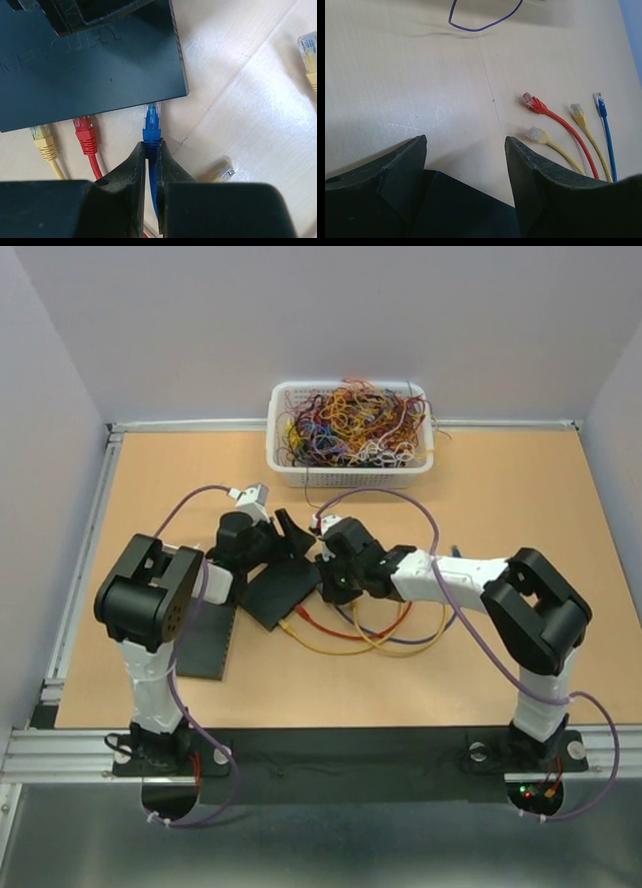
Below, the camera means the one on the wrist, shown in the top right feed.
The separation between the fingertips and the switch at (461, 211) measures 4.7 cm.
